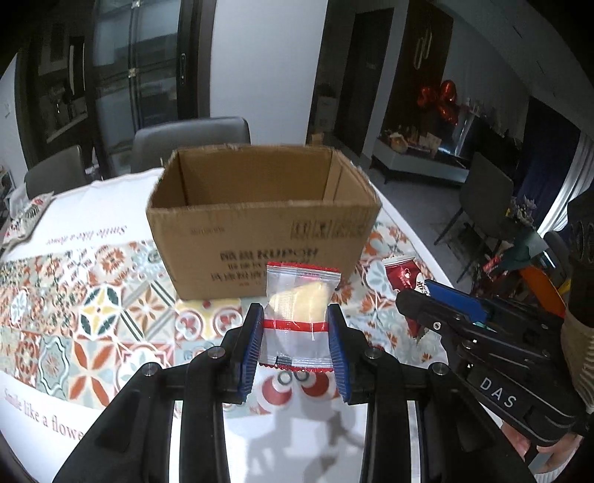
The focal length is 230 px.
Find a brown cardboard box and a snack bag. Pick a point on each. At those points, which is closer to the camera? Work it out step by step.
Brown cardboard box: at (225, 210), depth ≈ 18.3 cm
Snack bag: at (300, 291), depth ≈ 12.8 cm
Compare the depths: 12.8 < 18.3
Closer: snack bag
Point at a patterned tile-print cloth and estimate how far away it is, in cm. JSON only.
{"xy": [102, 304], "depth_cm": 24.4}
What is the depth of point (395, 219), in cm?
46.7
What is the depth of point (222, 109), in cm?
104.7
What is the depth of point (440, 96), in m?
1.705
